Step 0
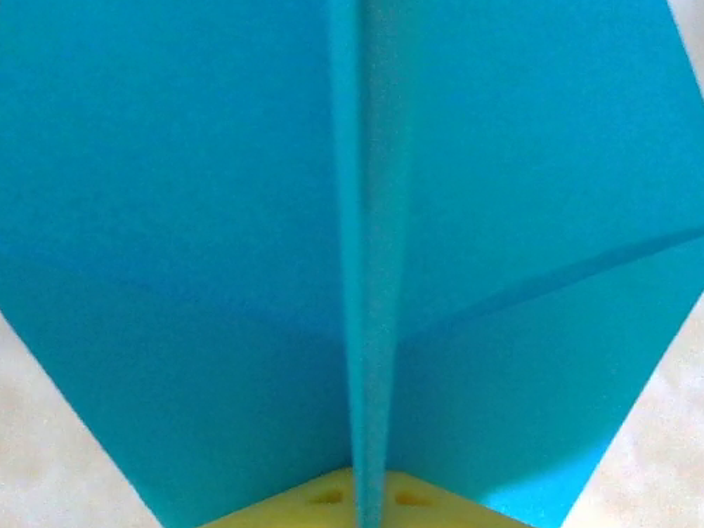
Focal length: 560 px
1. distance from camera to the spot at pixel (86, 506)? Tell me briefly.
The depth is 5.2 inches.
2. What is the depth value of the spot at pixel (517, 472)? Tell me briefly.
It's about 3.6 inches away.
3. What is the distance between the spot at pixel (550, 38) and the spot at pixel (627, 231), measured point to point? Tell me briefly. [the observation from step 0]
Somewhere around 1.2 inches.
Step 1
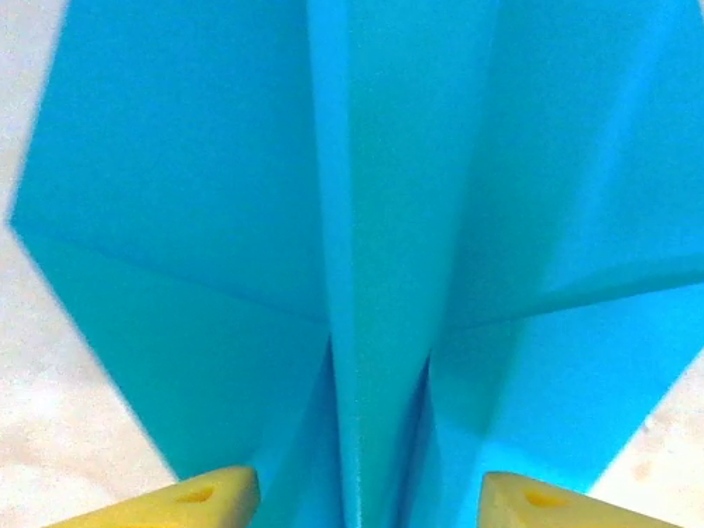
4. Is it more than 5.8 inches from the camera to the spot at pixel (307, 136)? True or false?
false
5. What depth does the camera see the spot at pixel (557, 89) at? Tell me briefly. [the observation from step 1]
The camera is 3.8 inches from the spot at pixel (557, 89).
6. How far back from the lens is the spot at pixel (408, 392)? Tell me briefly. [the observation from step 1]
That's 3.8 inches.
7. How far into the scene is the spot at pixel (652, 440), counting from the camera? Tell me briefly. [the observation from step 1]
I'd estimate 4.3 inches.
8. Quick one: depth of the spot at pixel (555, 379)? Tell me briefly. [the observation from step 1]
Maybe 3.9 inches.
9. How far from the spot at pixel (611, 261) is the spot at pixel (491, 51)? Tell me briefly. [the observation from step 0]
I get 1.4 inches.
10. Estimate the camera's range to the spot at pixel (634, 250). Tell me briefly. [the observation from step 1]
Approximately 3.9 inches.
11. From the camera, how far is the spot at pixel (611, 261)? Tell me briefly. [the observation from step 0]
The depth is 3.3 inches.
